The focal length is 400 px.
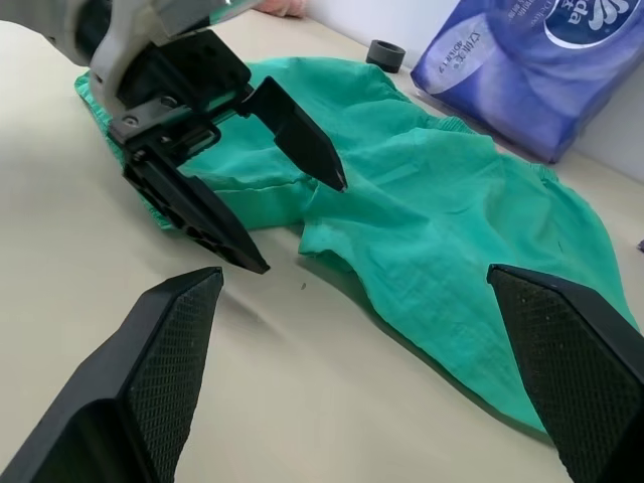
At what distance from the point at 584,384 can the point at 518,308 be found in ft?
0.079

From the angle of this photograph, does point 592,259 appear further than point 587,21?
No

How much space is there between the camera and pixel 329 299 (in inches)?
8.25

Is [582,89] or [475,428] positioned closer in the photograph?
[475,428]

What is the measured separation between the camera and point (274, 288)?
0.665ft

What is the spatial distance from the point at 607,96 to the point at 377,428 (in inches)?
20.92

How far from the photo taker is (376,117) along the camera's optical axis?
0.422m

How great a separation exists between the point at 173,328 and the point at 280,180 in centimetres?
18.5

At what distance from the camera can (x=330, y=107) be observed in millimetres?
411

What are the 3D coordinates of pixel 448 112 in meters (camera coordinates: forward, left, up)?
(0.581, -0.192, 0.189)

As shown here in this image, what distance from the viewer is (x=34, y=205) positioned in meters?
0.199

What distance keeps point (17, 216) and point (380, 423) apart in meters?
0.196

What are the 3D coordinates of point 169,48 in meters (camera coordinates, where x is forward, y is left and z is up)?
(0.169, 0.064, 0.083)

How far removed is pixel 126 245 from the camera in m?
0.193

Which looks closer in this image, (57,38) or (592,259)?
(57,38)

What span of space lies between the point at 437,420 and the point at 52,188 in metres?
0.226

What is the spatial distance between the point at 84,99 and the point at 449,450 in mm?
330

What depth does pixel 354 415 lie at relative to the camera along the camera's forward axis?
0.164m

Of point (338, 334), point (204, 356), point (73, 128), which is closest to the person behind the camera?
point (204, 356)

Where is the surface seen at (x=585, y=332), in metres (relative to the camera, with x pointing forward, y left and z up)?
(0.066, -0.045, -0.015)

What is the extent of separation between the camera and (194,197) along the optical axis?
6.89 inches

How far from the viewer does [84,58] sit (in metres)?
0.197

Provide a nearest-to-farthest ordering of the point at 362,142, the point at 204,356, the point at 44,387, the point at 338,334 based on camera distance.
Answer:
the point at 204,356 → the point at 44,387 → the point at 338,334 → the point at 362,142
